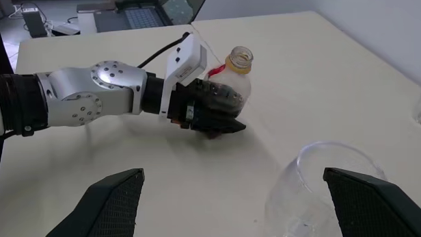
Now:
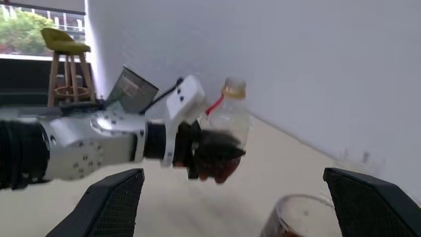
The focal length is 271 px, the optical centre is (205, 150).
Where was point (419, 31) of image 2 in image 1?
out of view
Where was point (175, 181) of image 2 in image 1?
hidden
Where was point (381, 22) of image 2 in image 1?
out of view
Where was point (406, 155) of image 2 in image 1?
out of view
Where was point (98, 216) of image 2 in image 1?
on the gripper
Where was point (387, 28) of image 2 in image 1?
out of view
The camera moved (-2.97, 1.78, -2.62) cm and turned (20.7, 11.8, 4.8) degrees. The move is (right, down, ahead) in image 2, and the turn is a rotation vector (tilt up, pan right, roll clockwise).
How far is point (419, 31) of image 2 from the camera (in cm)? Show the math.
Same point in image 1: out of view, so can't triangulate
Estimated depth ≈ 53.3 cm
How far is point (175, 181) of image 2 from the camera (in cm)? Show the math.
Same point in image 1: hidden, so can't triangulate
Estimated depth ≈ 53.5 cm
